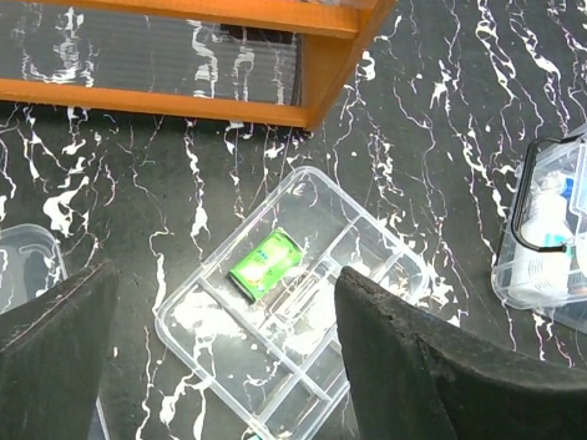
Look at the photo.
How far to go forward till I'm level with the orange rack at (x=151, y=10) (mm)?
About 233 mm.
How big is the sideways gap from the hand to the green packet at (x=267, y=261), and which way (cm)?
Right by 3.3 cm.
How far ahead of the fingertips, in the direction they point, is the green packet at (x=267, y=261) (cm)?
About 15.6 cm.
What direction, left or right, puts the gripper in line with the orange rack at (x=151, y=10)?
Left.
